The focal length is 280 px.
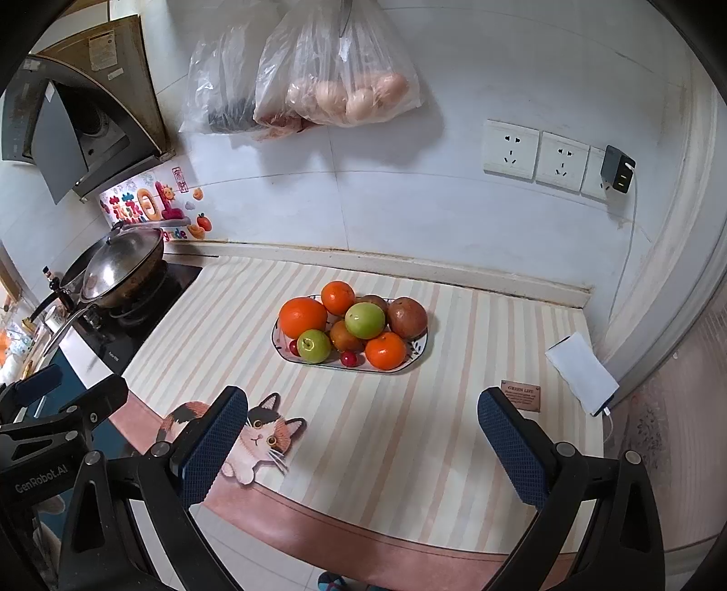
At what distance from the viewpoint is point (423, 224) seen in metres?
0.51

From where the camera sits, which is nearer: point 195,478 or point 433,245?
point 195,478

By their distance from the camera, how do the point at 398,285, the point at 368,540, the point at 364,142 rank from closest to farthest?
the point at 368,540 → the point at 364,142 → the point at 398,285

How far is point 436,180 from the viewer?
432 mm

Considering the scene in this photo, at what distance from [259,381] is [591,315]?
0.70 m

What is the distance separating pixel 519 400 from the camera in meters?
0.38

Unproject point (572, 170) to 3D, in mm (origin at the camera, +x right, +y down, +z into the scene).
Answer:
(337, -222, 314)

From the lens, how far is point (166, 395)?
17.66 inches

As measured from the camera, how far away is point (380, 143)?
41.3cm

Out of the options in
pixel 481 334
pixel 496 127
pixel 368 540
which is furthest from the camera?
pixel 481 334

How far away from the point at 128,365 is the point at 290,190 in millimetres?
579

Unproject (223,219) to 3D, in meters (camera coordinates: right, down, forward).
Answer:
(-0.372, -0.241, 0.665)

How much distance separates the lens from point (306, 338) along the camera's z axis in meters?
0.43

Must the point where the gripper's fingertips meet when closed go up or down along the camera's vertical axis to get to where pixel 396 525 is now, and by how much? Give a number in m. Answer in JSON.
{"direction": "down", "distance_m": 0.244}

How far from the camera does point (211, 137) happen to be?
0.47m

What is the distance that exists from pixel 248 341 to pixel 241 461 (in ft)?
0.80

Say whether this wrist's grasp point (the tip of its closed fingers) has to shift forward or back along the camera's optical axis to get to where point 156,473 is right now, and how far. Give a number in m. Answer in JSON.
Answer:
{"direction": "back", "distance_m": 0.074}

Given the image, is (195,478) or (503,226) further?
(503,226)

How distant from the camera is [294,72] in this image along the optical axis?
0.900 ft

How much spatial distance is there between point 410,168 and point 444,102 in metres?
0.14

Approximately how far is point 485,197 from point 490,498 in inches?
18.43

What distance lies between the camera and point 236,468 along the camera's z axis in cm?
35.1

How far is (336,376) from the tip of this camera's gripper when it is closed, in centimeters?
33.9

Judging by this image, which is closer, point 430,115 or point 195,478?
point 195,478

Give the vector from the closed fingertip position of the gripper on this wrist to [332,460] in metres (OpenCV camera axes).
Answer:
(-0.043, 0.179, 0.230)

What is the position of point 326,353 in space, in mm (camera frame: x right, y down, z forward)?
(-55, 70, 434)

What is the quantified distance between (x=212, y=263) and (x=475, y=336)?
0.72 m
